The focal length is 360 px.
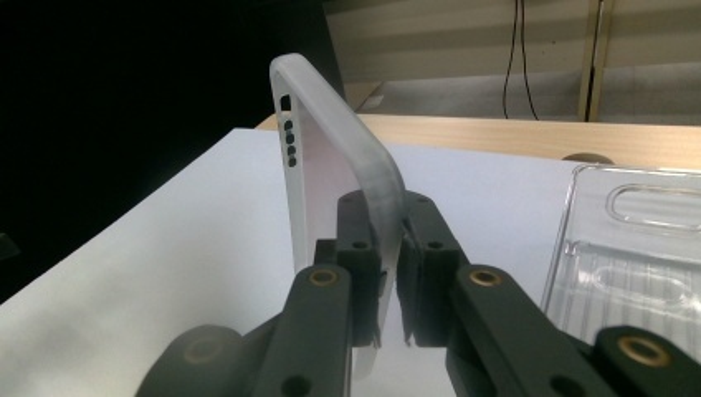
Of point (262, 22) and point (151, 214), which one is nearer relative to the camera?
point (151, 214)

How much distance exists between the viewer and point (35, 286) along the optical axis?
454 millimetres

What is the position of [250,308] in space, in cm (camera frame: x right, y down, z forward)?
(-8.9, 9.9, 32.2)

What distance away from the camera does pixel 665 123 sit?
1.285m

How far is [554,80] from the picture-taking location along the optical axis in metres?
1.395

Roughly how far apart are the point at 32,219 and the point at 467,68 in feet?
4.787

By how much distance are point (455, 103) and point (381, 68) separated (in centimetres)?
43.8

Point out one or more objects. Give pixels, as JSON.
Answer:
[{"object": "case", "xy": [331, 166]}]

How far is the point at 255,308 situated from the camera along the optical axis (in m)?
0.321

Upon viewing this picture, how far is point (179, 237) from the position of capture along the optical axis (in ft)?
1.455

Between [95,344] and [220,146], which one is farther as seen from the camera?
[220,146]

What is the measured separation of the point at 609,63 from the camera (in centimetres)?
122.2

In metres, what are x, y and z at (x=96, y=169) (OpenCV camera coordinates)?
(-0.588, -0.066, 0.829)

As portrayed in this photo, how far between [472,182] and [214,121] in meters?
0.917

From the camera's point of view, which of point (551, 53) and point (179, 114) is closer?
point (179, 114)

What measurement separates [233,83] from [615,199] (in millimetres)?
1093

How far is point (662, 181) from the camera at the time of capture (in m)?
0.211

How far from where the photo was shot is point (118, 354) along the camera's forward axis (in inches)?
12.92
